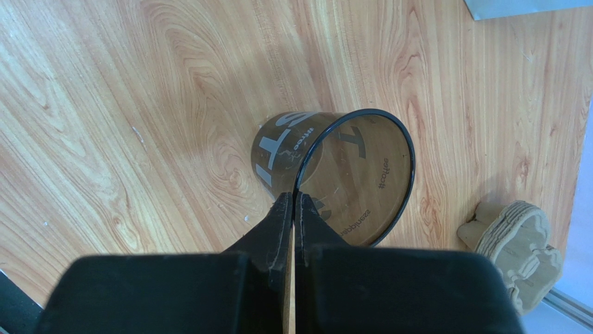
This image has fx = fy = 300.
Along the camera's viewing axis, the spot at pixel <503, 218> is 0.361 metres out.
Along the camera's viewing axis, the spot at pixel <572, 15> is 0.370 metres out.
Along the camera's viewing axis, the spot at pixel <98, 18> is 0.179 metres out.
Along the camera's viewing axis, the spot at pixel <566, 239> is 0.586 metres out.
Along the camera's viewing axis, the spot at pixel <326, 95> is 0.261 metres out.
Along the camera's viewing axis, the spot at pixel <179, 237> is 0.245 metres out.
